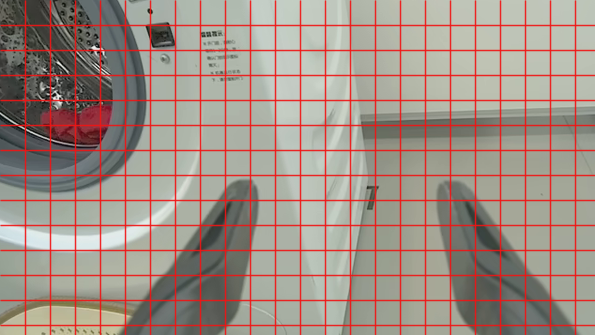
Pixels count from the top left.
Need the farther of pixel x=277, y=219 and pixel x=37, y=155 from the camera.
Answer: pixel x=37, y=155
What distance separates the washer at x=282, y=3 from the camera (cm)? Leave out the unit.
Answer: 45
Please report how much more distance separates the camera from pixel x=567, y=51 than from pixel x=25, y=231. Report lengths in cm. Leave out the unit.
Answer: 29
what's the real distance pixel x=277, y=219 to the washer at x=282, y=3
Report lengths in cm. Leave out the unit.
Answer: 21
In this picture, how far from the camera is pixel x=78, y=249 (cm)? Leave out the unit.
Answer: 56
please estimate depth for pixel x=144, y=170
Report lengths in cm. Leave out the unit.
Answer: 50
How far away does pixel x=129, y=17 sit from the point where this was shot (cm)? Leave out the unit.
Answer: 42
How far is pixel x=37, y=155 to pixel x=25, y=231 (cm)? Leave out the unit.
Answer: 10
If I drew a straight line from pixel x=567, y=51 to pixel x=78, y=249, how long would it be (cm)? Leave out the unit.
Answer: 92
